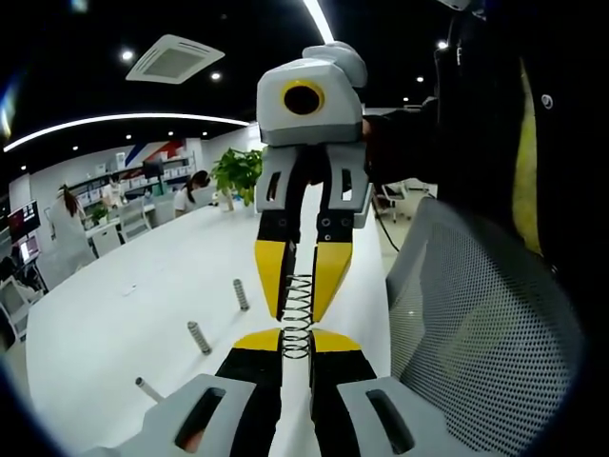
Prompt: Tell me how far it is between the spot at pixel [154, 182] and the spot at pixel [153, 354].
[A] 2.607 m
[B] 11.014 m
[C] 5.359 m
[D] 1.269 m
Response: [C] 5.359 m

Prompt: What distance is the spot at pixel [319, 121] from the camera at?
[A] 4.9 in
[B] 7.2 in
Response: [A] 4.9 in

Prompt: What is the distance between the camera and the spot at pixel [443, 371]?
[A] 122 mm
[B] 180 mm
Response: [A] 122 mm

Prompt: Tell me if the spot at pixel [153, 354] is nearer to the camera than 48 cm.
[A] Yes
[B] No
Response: [A] Yes

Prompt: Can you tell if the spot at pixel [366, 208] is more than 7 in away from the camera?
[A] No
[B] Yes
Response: [A] No

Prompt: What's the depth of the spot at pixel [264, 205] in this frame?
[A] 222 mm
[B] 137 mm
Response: [B] 137 mm

